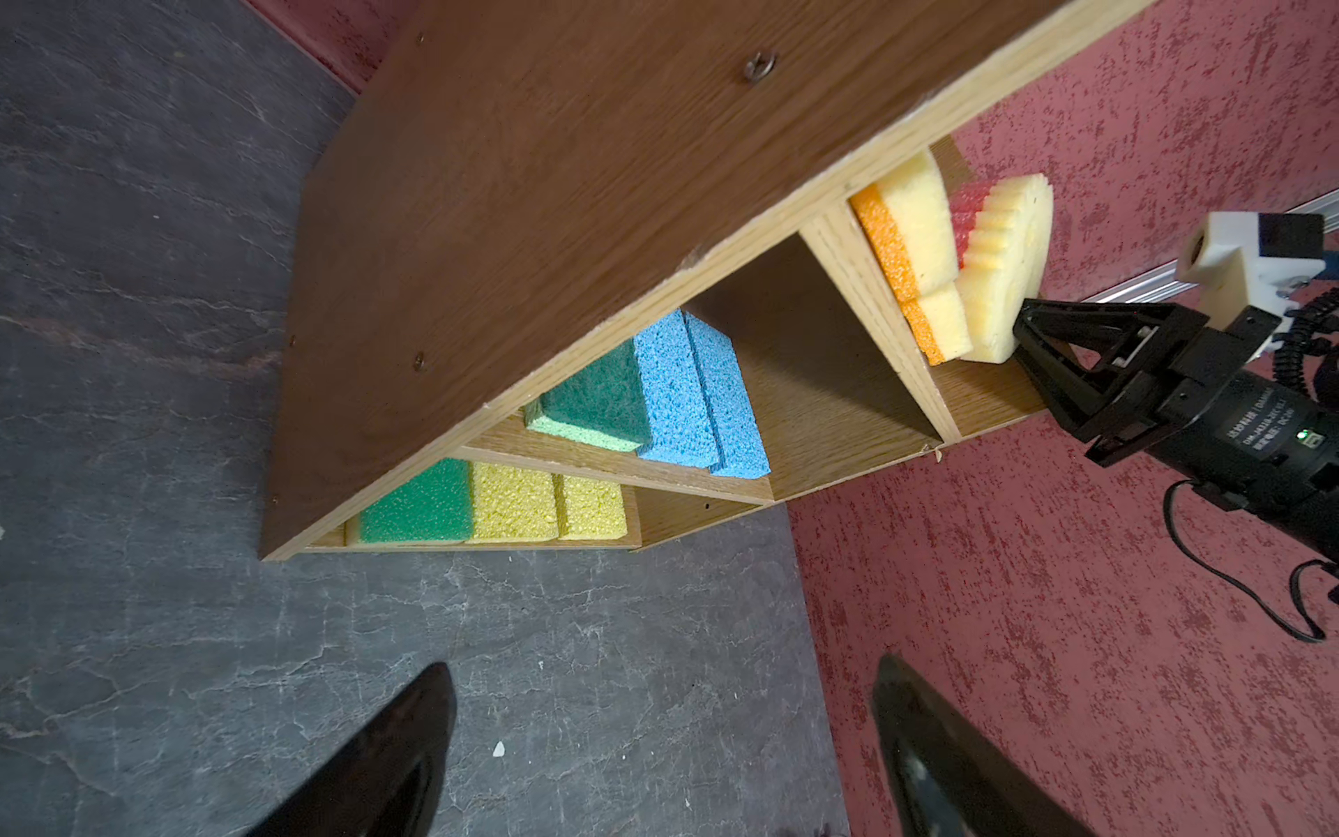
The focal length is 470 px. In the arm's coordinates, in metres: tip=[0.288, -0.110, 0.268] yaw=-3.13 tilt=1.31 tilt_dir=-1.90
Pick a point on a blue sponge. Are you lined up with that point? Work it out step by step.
Blue sponge: at (741, 451)
Spot straight below the gripper: (217, 771)
Gap right in the picture ≈ 0.188 m
Gap up in the picture ≈ 0.188 m
Picture right, in the arm's axes = (cos(yaw), sin(yaw)) = (cos(-3.13), sin(-3.13)) = (-1.000, -0.012)
Picture up, in the arm's axes = (-sin(yaw), cos(yaw)) = (0.012, -1.000)
Move = gap right × picture right + gap up × picture up = 0.188 × (-1.000, -0.012) + 0.188 × (0.012, -1.000) = (-0.186, -0.190) m
Goal = tip + move = (0.288, -0.110) + (-0.186, -0.190) = (0.102, -0.300) m
Distance to move = √((-0.186)² + (-0.190)²) = 0.266 m
Lined up (within 0.02 m)? 0.266 ≥ 0.02, so no
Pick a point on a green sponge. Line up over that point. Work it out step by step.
Green sponge: at (593, 411)
Spot straight below the gripper: (217, 771)
Gap right in the picture ≈ 0.033 m
Gap up in the picture ≈ 0.124 m
Picture right, in the arm's axes = (cos(yaw), sin(yaw)) = (cos(-3.13), sin(-3.13)) = (-1.000, -0.012)
Picture up, in the arm's axes = (-sin(yaw), cos(yaw)) = (0.012, -1.000)
Move = gap right × picture right + gap up × picture up = 0.033 × (-1.000, -0.012) + 0.124 × (0.012, -1.000) = (-0.032, -0.124) m
Goal = tip + move = (0.288, -0.110) + (-0.032, -0.124) = (0.256, -0.234) m
Distance to move = √((-0.032)² + (-0.124)²) = 0.128 m
Already lined up (within 0.02 m)? 0.128 ≥ 0.02, so no
